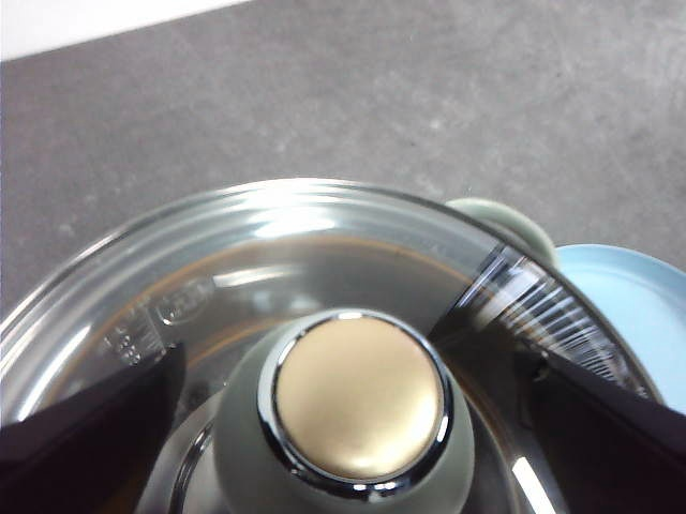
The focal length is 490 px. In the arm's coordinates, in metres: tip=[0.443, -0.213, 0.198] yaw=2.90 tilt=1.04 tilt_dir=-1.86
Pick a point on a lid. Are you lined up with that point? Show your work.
Lid: pixel (208, 272)
Where the gripper would land, going straight down: (350, 355)
Error right in the image ≈ -0.057 m
Error up in the image ≈ 0.064 m
Image right, in the arm's axes = (cos(yaw), sin(yaw)) = (cos(2.90), sin(2.90)) = (-0.971, 0.239)
Image up, in the arm's axes = (-sin(yaw), cos(yaw)) = (-0.239, -0.971)
Move = error right × image right + error up × image up = -0.057 × (-0.971, 0.239) + 0.064 × (-0.239, -0.971) = (0.040, -0.076) m
Target = tip + move = (0.443, -0.213) + (0.040, -0.076) = (0.483, -0.289) m
Length of the move = √(0.040² + (-0.076)²) = 0.086 m
Lined up (within 0.02 m)? 0.086 ≥ 0.02, so no
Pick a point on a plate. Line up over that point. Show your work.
Plate: pixel (635, 288)
Where the gripper would land, going straight down: (350, 355)
Error right in the image ≈ 0.233 m
Error up in the image ≈ 0.155 m
Image right, in the arm's axes = (cos(yaw), sin(yaw)) = (cos(2.90), sin(2.90)) = (-0.971, 0.239)
Image up, in the arm's axes = (-sin(yaw), cos(yaw)) = (-0.239, -0.971)
Move = error right × image right + error up × image up = 0.233 × (-0.971, 0.239) + 0.155 × (-0.239, -0.971) = (-0.263, -0.095) m
Target = tip + move = (0.443, -0.213) + (-0.263, -0.095) = (0.180, -0.308) m
Length of the move = √((-0.263)² + (-0.095)²) = 0.280 m
Lined up before moving (within 0.02 m)? 0.280 ≥ 0.02, so no
